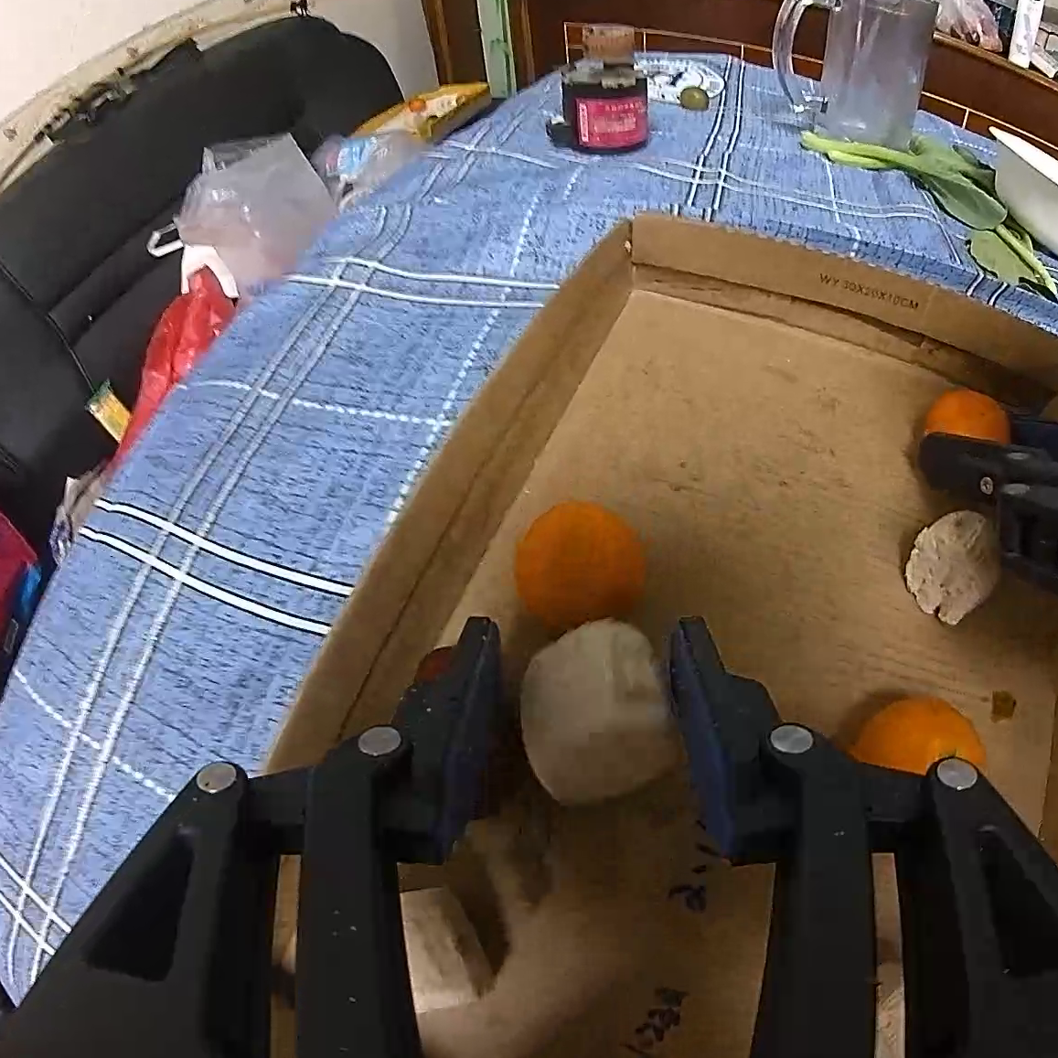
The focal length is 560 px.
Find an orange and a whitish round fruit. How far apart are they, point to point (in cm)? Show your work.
Orange: at (579, 563), depth ≈ 13.4 cm
Whitish round fruit: at (593, 714), depth ≈ 10.3 cm
Gap in the image plane ≈ 2.6 cm
Depth gap = 13.4 - 10.3 = 3.1 cm
Total distance = sqrt(gap in the image plane^2 + depth gap^2) = sqrt(2.6^2 + 3.1^2) = 4.0 cm
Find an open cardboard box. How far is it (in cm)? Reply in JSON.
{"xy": [772, 272], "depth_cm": 20.5}
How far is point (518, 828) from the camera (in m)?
0.120
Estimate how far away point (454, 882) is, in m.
0.112
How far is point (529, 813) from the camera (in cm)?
12.2
